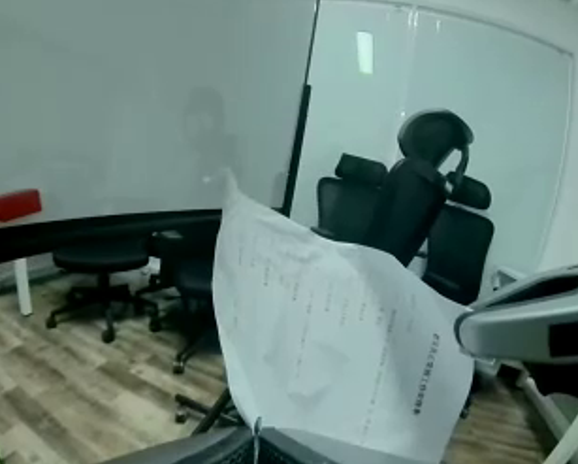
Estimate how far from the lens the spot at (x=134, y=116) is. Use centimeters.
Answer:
18.6
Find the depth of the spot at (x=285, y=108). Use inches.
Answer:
22.0
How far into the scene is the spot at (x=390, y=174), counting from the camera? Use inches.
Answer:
27.4
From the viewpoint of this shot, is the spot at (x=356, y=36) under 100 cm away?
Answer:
no
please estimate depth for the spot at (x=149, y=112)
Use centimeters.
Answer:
20.1
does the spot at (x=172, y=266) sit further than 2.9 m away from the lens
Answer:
no
